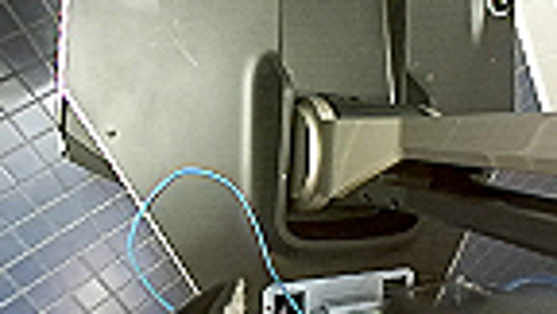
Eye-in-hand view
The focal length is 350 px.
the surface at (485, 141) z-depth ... 197 mm
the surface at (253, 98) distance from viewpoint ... 398 mm
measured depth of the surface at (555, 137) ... 167 mm
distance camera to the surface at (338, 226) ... 413 mm
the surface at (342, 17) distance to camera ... 466 mm
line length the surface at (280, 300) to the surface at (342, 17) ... 371 mm
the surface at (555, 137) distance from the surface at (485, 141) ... 34 mm
